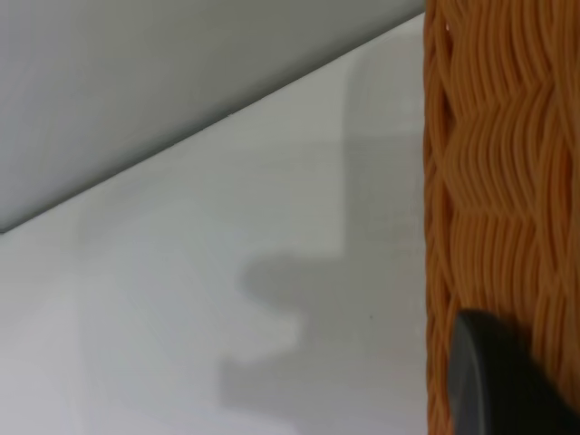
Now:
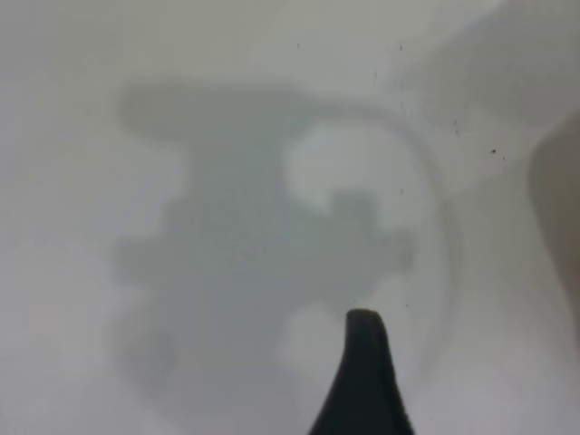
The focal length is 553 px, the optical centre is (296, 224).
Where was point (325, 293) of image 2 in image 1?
out of view
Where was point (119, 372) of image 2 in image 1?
out of view
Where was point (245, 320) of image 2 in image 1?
out of view
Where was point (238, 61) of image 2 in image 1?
[312, 324]
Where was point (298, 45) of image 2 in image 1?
[365, 316]
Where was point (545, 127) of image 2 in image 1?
out of view
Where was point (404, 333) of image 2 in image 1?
out of view
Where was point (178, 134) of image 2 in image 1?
[252, 382]
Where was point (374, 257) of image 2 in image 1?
out of view
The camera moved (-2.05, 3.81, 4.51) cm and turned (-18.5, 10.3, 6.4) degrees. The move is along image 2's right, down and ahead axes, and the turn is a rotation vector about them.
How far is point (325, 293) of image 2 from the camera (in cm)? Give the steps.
Match in image 1: out of view, so can't triangulate
Estimated depth ≈ 30.7 cm
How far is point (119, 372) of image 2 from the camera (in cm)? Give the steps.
Match in image 1: out of view, so can't triangulate
Estimated depth ≈ 30.2 cm
